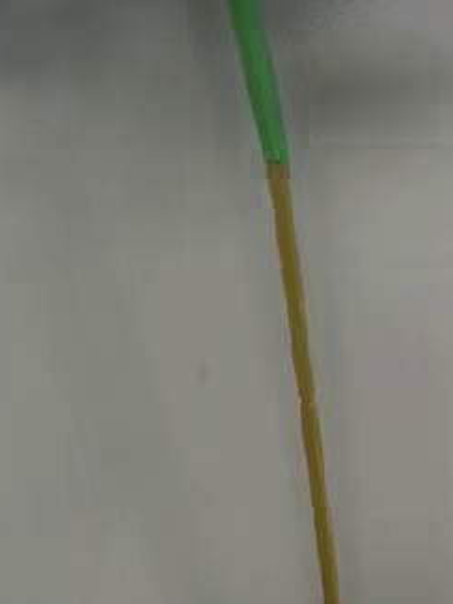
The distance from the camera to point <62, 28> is 13.7 centimetres.
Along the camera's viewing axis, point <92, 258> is 13.2 centimetres out.
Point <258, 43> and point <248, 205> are 3.1 centimetres apart.
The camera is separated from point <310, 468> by 13.5 centimetres.
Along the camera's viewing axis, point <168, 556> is 12.7 centimetres out.
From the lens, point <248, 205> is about 13.8 centimetres away.
